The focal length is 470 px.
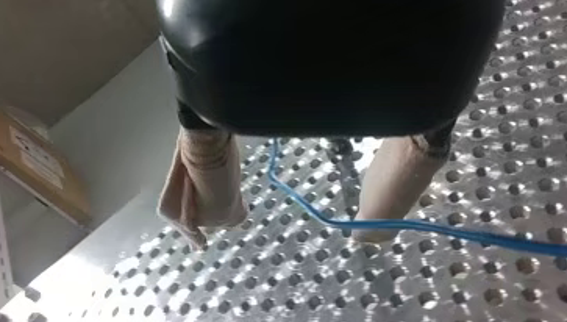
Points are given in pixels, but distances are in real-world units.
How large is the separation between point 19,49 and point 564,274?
7.760ft

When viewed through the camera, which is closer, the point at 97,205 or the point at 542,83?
the point at 542,83

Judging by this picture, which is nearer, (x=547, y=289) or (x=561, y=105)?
(x=547, y=289)

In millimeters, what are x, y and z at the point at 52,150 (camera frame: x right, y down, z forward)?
(-858, -37, 1761)

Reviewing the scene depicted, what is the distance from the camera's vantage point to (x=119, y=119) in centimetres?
203.6

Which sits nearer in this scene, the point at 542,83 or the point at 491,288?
the point at 491,288

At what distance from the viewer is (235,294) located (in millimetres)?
270

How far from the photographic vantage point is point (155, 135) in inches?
71.27

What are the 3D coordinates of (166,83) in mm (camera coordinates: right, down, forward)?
(-504, -332, 2057)

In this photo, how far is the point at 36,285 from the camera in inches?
14.23

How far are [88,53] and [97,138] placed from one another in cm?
52.1

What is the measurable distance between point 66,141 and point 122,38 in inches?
23.28

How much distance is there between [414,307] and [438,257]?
1.09 inches

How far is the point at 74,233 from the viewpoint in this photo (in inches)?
61.19

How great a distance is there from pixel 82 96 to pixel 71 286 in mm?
2204

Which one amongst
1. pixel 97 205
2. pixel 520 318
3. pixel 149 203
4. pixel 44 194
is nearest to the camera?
pixel 520 318

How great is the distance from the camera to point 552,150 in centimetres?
24.1

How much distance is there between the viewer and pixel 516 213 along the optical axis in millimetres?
227

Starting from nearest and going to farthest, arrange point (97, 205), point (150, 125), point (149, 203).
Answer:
point (149, 203), point (97, 205), point (150, 125)

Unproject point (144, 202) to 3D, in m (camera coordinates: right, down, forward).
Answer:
(-0.109, 0.033, 0.371)

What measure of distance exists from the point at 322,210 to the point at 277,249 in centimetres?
3.6

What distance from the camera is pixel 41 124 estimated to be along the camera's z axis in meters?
2.258

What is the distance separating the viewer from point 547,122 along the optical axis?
0.253 metres
